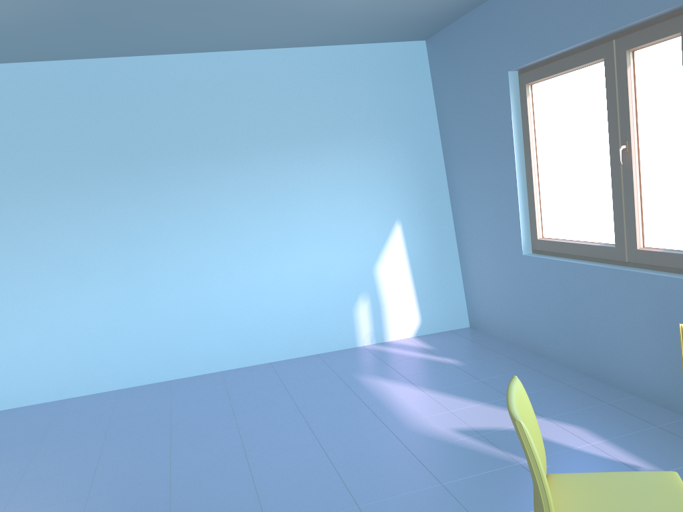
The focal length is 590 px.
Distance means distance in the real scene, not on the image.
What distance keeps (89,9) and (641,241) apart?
10.9ft

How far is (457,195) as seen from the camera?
5001mm

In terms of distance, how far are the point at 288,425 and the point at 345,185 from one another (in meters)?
2.16

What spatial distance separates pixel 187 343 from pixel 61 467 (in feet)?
4.87

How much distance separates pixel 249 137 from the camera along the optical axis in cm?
472

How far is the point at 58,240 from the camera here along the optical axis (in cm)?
433

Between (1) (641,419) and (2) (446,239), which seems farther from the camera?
(2) (446,239)

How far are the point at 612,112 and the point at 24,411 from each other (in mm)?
4350

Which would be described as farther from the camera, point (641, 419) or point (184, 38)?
point (184, 38)

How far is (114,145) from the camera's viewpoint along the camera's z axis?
446 centimetres

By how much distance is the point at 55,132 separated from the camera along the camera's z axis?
14.3ft

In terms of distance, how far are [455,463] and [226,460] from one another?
3.89 feet

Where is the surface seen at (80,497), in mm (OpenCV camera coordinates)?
(-1273, 1176, 2884)

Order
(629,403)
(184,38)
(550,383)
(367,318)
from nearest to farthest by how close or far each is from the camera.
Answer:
(629,403) → (550,383) → (184,38) → (367,318)

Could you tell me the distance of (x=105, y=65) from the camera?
14.6 ft

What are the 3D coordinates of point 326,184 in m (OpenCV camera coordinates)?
(-0.12, -0.59, 4.86)

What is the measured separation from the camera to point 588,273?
3.52 m

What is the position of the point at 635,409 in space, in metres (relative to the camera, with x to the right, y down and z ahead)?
(1.56, 0.81, 3.13)

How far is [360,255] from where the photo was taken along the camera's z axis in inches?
193

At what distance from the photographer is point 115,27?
12.3ft

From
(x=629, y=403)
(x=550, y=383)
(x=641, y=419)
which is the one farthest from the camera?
(x=550, y=383)

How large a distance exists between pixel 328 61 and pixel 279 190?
117 cm

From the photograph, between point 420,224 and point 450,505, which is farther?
point 420,224
